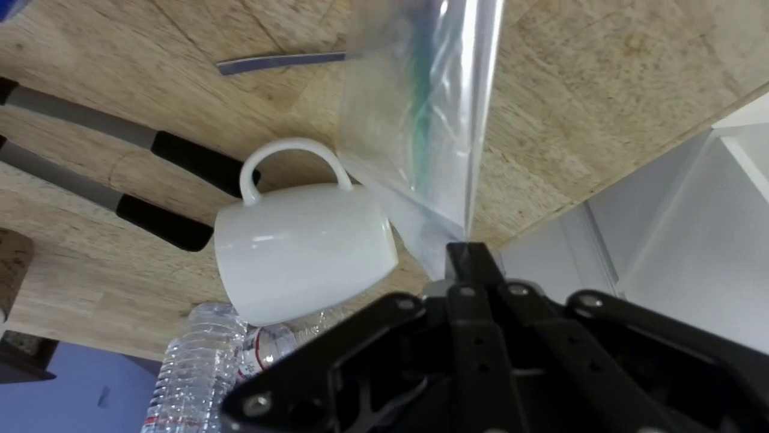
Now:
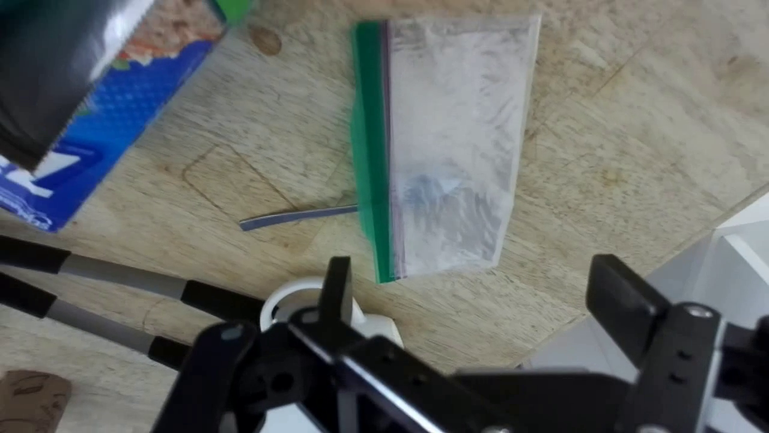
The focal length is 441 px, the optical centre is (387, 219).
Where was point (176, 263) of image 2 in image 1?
[144, 110]
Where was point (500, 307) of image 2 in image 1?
[489, 189]
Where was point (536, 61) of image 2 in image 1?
out of view
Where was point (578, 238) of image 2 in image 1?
[585, 116]
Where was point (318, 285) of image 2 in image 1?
[304, 148]
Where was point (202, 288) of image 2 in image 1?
[173, 143]
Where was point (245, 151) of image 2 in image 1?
out of view
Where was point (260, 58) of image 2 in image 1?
out of view
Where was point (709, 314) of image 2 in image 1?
on the gripper
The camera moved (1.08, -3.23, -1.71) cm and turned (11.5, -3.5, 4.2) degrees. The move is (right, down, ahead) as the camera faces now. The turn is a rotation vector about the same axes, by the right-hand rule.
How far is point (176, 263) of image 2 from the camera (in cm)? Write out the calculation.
Same point in image 1: (144, 110)
Lens distortion: small
With the camera's turn undone = (144, 110) rotated by (-11.5, 3.5, -4.2) degrees = (180, 218)
Disparity in y = 218 - 263 = -45 px
Pixels from centre = 218 - 219 = -1 px
Depth = (focal length * move down - pixels from centre * move ahead) / disparity = (441 * (-3.23) - (-1) * (-1.71)) / (-45) = (-1424.43 - 1.71) / (-45) = -1426.14 / (-45) = 31.7 cm
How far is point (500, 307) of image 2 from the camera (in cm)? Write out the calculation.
Same point in image 1: (489, 189)
Lens distortion: small
With the camera's turn undone = (489, 189) rotated by (-11.5, 3.5, -4.2) degrees = (519, 269)
Disparity in y = 269 - 307 = -38 px
Pixels from centre = 269 - 219 = 50 px
Depth = (focal length * move down - pixels from centre * move ahead) / disparity = (441 * (-3.23) - 50 * (-1.71)) / (-38) = (-1424.43 - (-85.5)) / (-38) = -1338.93 / (-38) = 35.2 cm
